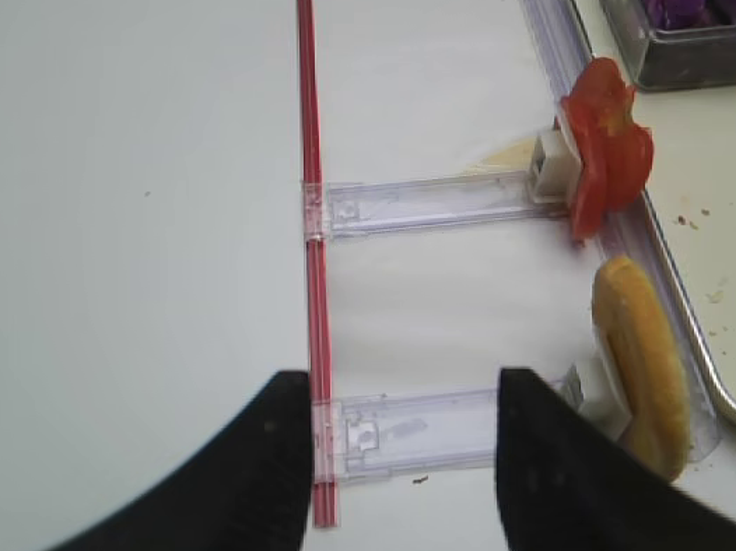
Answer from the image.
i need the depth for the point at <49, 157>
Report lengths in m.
Roughly 0.404 m.
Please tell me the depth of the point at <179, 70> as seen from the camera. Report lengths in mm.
433 mm or so.
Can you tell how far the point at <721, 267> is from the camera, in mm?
That's 340 mm.
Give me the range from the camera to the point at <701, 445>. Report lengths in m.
It's about 0.298 m away.
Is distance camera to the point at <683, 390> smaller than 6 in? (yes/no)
no
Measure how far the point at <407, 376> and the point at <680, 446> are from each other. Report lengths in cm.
approx 12.9 cm
